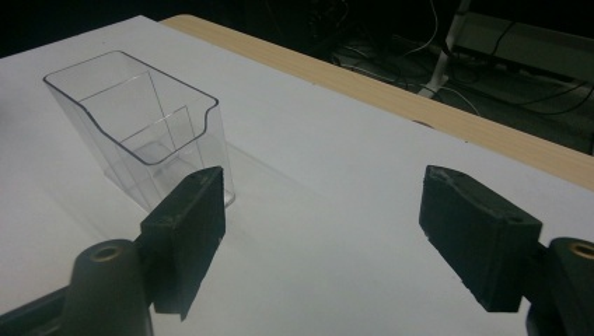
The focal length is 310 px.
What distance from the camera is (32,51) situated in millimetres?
461

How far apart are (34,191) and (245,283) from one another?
21.8cm

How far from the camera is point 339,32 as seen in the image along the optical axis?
1.798m

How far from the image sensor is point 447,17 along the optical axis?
151.0cm

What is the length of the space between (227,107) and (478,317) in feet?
1.036

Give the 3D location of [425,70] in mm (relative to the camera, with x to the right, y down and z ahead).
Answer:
(725, -547, 1694)

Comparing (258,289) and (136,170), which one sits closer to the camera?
(136,170)

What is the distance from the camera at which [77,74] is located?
0.232 meters

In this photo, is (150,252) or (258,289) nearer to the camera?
(150,252)

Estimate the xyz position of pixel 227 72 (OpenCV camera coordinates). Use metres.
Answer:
(-0.096, -0.136, 0.427)

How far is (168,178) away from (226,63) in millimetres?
300

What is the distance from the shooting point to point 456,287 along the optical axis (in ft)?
0.709

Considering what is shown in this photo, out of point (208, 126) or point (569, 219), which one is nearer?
point (208, 126)

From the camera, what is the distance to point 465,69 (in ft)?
5.626

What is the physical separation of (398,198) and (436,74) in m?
1.457

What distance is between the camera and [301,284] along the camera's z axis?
0.216 m

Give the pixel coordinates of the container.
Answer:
[140, 119]

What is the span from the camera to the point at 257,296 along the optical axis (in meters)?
0.211
